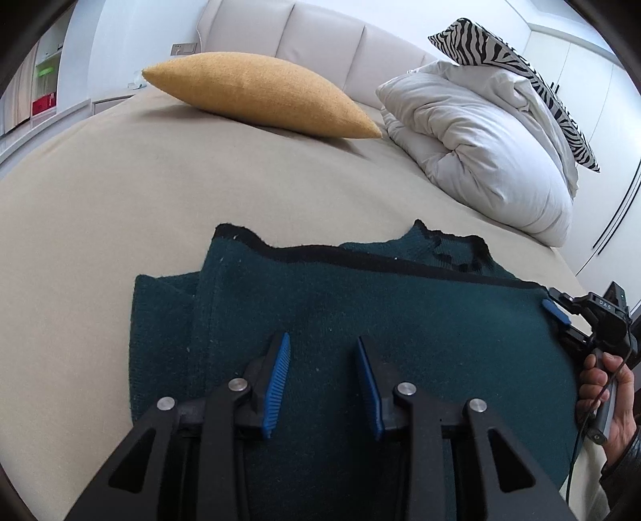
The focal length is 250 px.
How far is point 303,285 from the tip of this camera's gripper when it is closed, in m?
0.031

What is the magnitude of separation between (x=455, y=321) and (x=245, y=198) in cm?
18.7

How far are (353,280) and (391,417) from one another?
95 mm

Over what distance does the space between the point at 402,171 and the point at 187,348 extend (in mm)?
447

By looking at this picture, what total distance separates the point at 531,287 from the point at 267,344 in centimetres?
32.8

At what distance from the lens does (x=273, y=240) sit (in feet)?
0.536

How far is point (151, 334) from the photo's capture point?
8.9 centimetres

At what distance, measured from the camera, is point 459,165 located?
392mm

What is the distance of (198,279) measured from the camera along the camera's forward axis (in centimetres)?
11.6

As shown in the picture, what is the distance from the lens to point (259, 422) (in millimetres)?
63

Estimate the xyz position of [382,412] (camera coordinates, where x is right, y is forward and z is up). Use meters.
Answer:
(0.019, 0.067, -0.043)

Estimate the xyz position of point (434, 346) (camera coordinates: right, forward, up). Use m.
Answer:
(0.069, 0.134, -0.043)

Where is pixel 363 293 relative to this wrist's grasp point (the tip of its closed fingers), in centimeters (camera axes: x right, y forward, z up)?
(2.6, 1.7, 2.4)

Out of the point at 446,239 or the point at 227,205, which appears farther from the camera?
the point at 446,239

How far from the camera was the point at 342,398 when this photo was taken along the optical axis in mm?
100

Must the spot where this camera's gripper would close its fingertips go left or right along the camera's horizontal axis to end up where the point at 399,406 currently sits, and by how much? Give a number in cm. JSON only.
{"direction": "right", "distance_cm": 2.6}

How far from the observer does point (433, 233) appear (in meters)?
0.224

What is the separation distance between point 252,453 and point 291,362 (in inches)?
1.78

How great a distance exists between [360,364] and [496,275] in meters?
0.226

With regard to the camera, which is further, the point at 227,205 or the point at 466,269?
the point at 466,269

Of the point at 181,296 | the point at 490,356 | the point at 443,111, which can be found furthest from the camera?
the point at 443,111

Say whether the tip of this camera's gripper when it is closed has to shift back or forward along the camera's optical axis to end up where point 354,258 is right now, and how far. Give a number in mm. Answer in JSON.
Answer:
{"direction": "forward", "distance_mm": 31}

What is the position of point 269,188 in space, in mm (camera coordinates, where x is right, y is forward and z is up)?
(-47, 210, 79)

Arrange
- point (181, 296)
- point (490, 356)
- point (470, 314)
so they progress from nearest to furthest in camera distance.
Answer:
1. point (181, 296)
2. point (490, 356)
3. point (470, 314)

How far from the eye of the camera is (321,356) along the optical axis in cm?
11.2

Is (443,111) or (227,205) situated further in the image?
(443,111)

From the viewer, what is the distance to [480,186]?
36.2 cm
